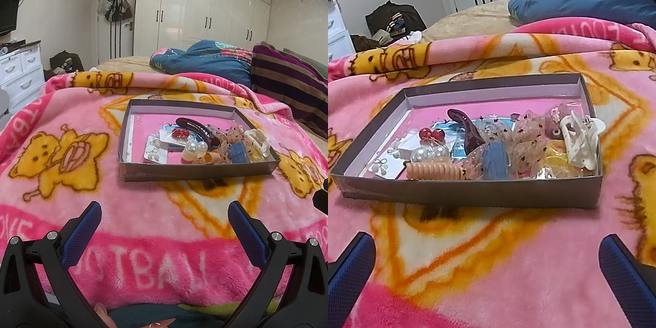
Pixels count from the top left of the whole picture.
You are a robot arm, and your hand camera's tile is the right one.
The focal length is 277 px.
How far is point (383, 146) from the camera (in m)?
0.391
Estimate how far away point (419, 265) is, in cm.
22.6
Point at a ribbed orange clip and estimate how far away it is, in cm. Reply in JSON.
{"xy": [433, 172], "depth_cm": 26.8}
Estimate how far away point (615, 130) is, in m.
0.323
